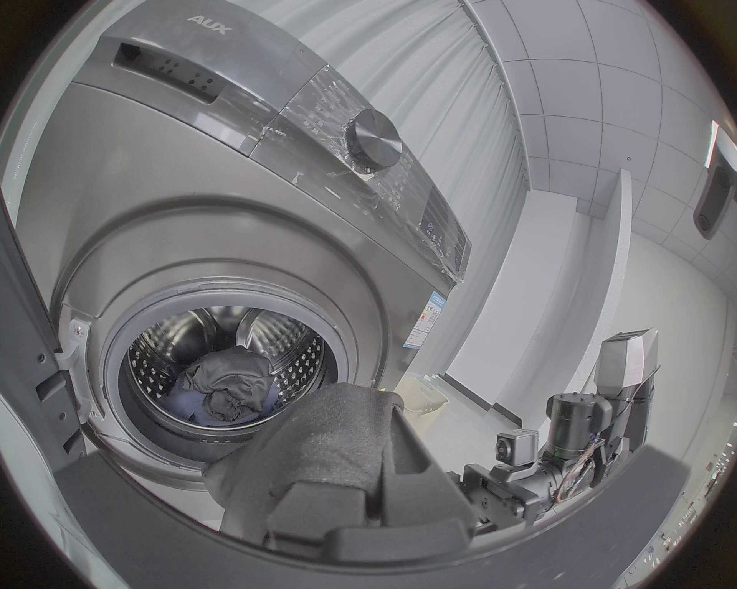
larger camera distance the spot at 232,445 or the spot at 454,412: the spot at 454,412
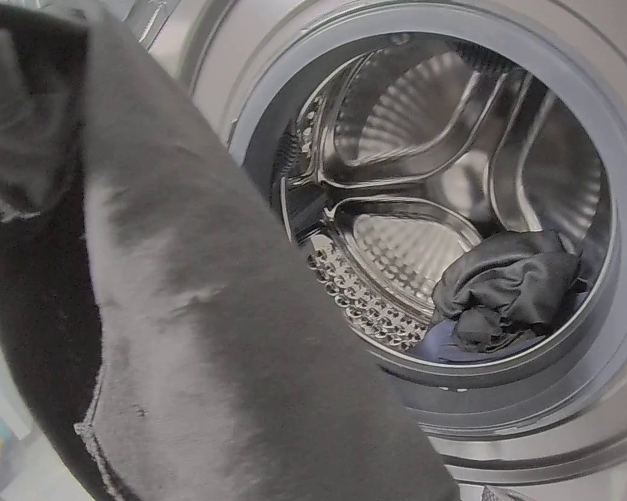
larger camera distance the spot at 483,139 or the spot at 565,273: the spot at 483,139
